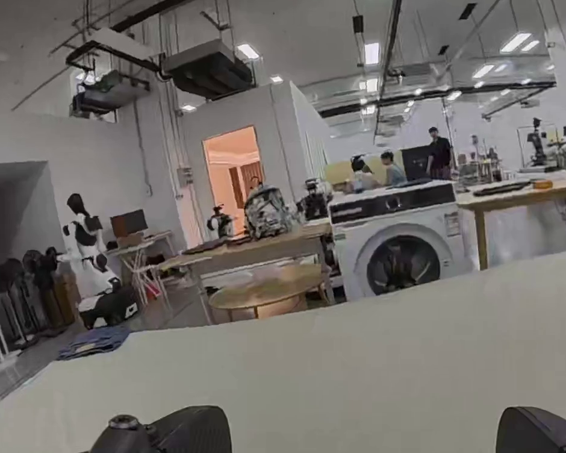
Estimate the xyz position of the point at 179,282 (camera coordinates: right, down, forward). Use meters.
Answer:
(-1.641, 0.839, 5.208)

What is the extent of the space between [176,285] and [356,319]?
184.09 inches

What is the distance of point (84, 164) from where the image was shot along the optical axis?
5.208 m

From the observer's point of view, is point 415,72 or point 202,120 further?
point 415,72

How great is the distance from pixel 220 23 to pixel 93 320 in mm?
6844

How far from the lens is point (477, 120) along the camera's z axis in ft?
22.739

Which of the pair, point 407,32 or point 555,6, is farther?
point 407,32

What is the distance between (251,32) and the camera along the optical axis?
803.4 centimetres

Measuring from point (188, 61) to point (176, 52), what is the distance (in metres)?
1.450

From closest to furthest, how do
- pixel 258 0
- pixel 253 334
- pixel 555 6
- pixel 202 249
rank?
pixel 253 334 < pixel 202 249 < pixel 555 6 < pixel 258 0

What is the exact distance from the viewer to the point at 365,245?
1512 mm

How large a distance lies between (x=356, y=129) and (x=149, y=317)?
6.911 m

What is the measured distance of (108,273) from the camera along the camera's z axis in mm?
3794

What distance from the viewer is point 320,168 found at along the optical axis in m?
7.835

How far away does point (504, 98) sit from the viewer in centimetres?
681.9

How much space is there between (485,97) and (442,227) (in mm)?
7601

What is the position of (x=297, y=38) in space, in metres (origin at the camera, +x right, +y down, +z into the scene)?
(0.179, -5.127, 8.593)

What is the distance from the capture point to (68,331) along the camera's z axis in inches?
154.87

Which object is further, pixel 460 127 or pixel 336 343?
pixel 460 127

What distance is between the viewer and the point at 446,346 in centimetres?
61.8

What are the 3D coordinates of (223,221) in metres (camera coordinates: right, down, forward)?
(-0.693, -0.064, 3.984)

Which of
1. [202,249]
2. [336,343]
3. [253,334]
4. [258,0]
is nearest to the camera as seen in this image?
[336,343]

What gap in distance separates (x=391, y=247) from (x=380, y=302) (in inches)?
23.13
